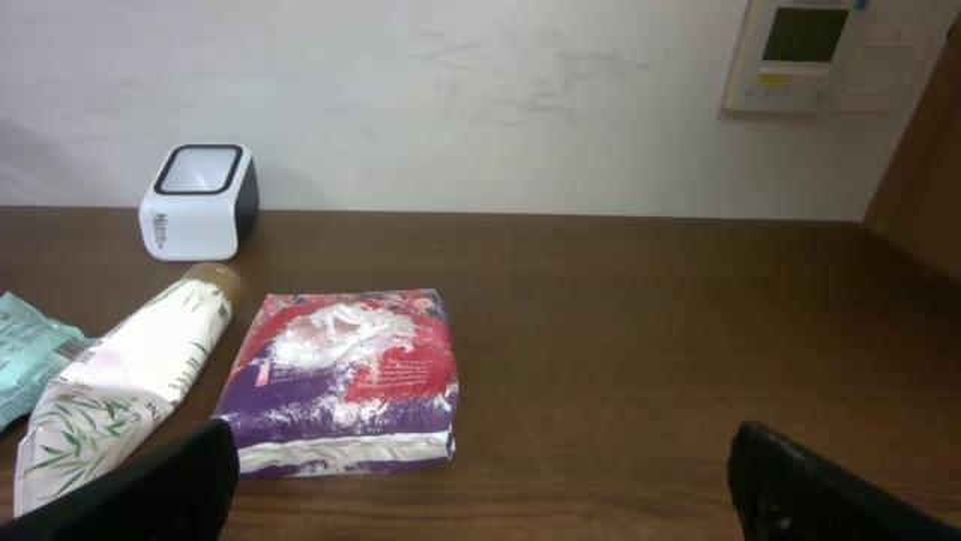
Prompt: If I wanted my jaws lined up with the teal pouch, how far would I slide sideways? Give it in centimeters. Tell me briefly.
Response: From here, 28.5 cm to the left.

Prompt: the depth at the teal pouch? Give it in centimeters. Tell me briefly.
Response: The teal pouch sits about 31.5 cm away.

